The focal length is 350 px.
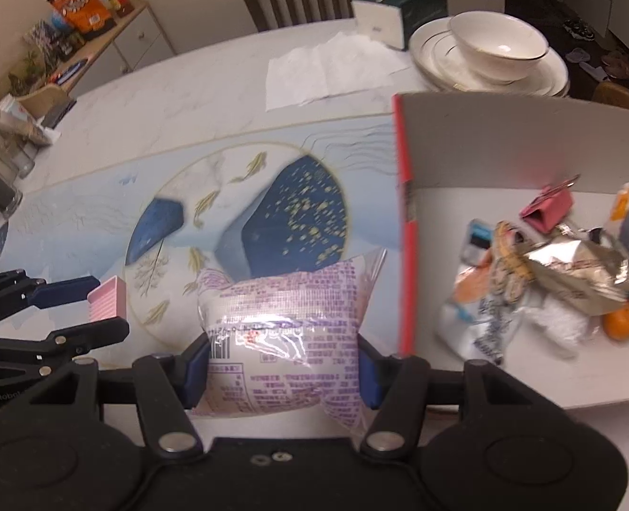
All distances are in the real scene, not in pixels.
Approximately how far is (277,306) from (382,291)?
0.571 feet

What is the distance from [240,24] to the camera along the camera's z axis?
1.10 meters

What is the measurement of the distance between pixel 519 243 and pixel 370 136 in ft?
0.67

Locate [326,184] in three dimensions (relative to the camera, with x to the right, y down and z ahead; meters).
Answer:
(0.013, -0.070, 0.349)

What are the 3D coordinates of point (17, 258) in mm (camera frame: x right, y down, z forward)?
(-475, 5, 422)

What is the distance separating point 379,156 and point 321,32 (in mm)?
329

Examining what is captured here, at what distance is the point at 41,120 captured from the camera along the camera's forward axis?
2.234ft

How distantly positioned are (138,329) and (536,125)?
1.323 feet

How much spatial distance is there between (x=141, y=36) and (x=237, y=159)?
3.291 ft

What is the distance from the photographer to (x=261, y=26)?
1084 mm

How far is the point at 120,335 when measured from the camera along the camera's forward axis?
0.19m

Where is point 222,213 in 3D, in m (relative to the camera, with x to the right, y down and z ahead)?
(-0.096, -0.044, 0.359)

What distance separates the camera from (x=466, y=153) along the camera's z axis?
273mm

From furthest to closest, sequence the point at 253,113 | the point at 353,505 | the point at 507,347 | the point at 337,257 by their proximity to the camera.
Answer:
1. the point at 253,113
2. the point at 337,257
3. the point at 507,347
4. the point at 353,505

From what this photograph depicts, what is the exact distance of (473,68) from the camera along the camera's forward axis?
32.6 cm

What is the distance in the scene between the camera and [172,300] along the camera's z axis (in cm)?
31.9

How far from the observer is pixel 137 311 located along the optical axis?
0.32 metres

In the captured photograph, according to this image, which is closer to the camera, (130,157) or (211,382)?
(211,382)

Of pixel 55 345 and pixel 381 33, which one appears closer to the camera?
pixel 55 345

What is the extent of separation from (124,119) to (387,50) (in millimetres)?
453

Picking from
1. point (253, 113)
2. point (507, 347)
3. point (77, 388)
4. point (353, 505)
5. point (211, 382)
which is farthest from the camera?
point (253, 113)

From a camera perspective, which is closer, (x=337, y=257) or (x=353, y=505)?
(x=353, y=505)

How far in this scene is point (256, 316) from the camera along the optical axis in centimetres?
12.1
